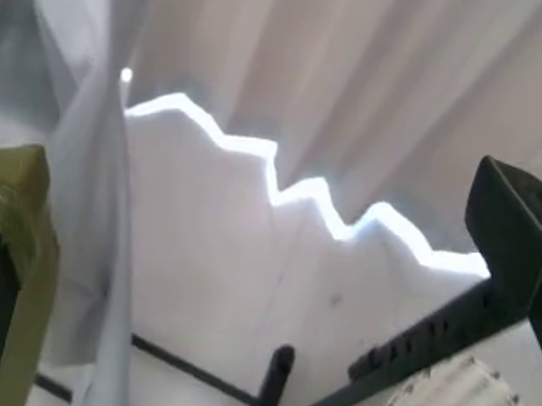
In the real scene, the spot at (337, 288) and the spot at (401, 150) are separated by 0.33 m, point to point.
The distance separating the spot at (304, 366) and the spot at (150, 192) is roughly 0.50 m.
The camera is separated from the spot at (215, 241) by 1.24 m.
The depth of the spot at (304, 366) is 1.16 m.
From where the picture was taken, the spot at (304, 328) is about 1.21 m away.
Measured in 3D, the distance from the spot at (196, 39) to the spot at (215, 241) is 0.44 m.
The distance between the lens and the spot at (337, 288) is 1.29 m.
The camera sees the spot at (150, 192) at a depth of 1.25 m.
